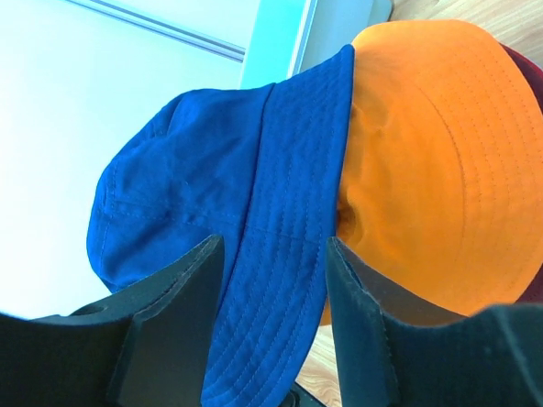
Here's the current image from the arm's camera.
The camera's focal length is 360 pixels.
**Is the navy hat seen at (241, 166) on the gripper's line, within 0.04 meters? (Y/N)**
Y

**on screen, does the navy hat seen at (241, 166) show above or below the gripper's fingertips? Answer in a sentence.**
The navy hat seen at (241, 166) appears above the gripper's fingertips in the image.

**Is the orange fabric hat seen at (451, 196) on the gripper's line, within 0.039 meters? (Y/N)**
N

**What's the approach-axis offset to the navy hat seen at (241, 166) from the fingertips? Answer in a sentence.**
Measured along the approach axis, the fingertips are short of the navy hat seen at (241, 166) by 4.8 centimeters.

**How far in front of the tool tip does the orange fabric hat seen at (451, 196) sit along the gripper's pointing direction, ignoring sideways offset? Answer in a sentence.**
In the pointing direction, the distance still to close between the jaws and the orange fabric hat seen at (451, 196) is 3.8 centimeters.

